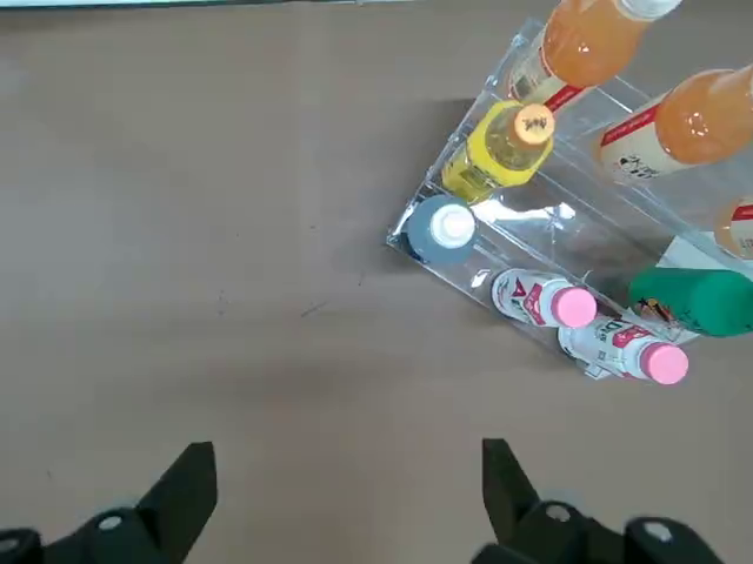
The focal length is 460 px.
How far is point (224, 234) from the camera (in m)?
0.62
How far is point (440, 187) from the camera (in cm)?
53.3
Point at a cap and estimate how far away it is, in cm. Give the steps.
Location: (573, 304)
Endpoints: (552, 307), (595, 307)
Span in pixels = 595 - 552 = 43 px
Actual span ≈ 4.1 cm
Distance from the camera = focal length · actual span / span in pixels = 460 · 4.1 / 43 = 43.9 cm
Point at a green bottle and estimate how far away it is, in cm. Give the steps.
Location: (710, 302)
Endpoints: (690, 329), (693, 269)
Span in pixels = √((693 - 690)² + (329 - 269)²) = 60 px
Actual span ≈ 6.0 cm
Distance from the camera = focal length · actual span / span in pixels = 460 · 6.0 / 60 = 46.0 cm
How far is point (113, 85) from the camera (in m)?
0.61
